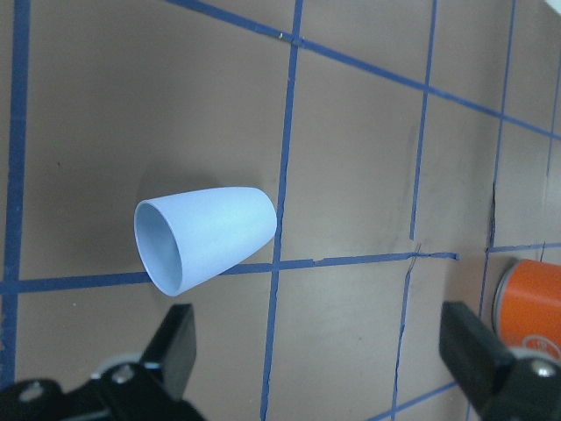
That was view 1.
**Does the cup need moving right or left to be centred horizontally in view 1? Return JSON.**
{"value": "right"}

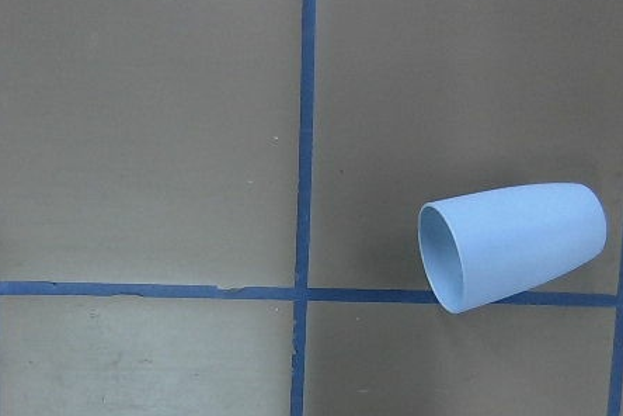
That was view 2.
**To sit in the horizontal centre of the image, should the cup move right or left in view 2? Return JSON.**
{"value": "left"}

